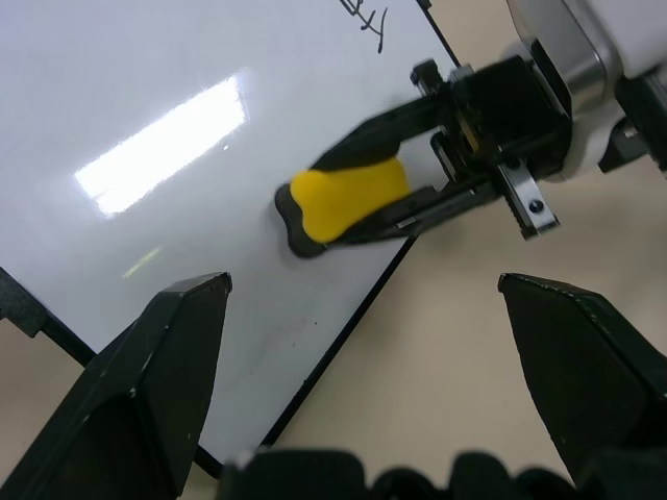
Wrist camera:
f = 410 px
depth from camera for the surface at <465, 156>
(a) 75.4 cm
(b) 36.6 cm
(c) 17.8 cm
c
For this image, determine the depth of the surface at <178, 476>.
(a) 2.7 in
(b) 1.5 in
a
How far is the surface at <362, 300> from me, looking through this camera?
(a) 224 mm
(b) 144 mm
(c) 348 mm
a
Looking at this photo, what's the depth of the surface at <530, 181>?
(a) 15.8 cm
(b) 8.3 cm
a
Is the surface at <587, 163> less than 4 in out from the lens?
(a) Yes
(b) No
b
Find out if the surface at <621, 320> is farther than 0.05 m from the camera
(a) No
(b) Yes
b
